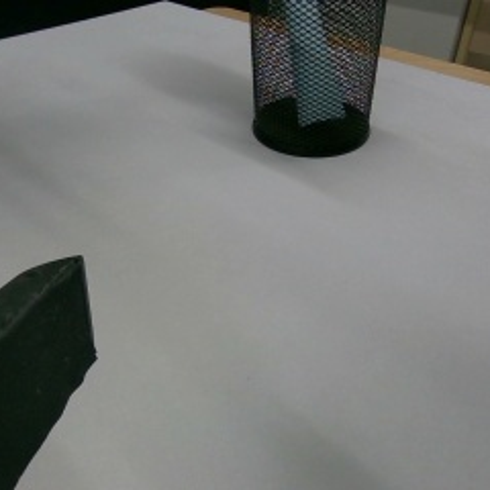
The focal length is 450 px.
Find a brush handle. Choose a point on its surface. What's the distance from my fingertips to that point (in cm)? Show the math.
Where the fingertips would meet: pixel (289, 270), depth ~ 11.2 cm
Brush handle: pixel (311, 62), depth ~ 25.2 cm
Forward = object depth - fingertip depth = 25.2 - 11.2 = 14.0 cm
Right of the fingertips ~ 2.4 cm
Down from the fingertips ~ -11.0 cm
Distance = sqrt(forward**2 + right**2 + down**2) = sqrt(14.0**2 + 2.4**2 + (-11.0)**2) = 18.0 cm
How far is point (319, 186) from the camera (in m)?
0.265
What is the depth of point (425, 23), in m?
1.353
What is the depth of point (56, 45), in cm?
47.1
